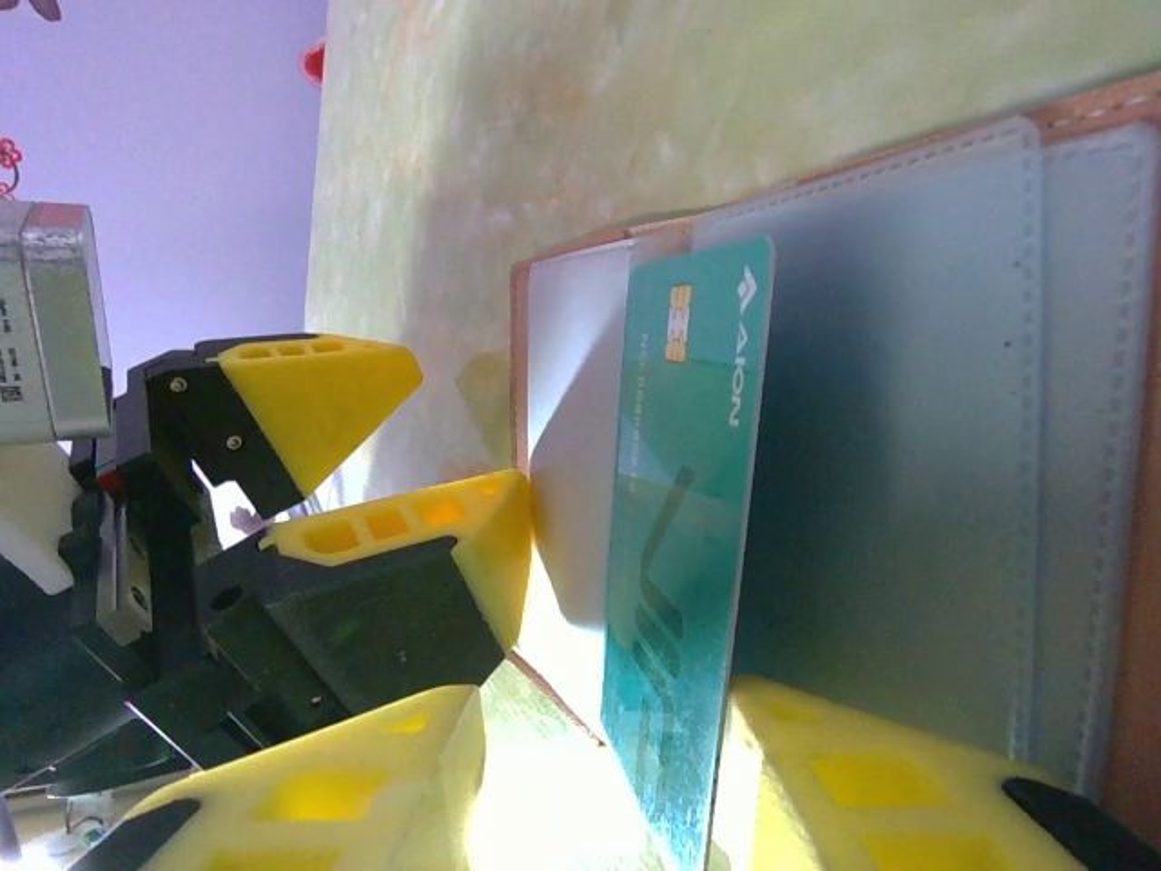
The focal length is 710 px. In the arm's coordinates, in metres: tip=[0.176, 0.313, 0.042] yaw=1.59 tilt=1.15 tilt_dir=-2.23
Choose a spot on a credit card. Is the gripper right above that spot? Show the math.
Credit card: pixel (682, 545)
Where the gripper would land: (684, 701)
Offset right in the picture ~ 0.002 m
Offset up in the picture ~ 0.022 m
Picture right, in the arm's axes = (cos(yaw), sin(yaw)) = (cos(1.59), sin(1.59)) = (-0.019, 1.000)
Picture up, in the arm's axes = (-sin(yaw), cos(yaw)) = (-1.000, -0.019)
Move = offset right * picture right + offset up * picture up = 0.002 * (-0.019, 1.000) + 0.022 * (-1.000, -0.019) = (-0.022, 0.002) m
Goal = tip + move = (0.176, 0.313) + (-0.022, 0.002) = (0.154, 0.315) m
Length of the move = sqrt((-0.022)**2 + 0.002**2) = 0.022 m
Lined up (within 0.02 m)? 0.022 >= 0.02, so no
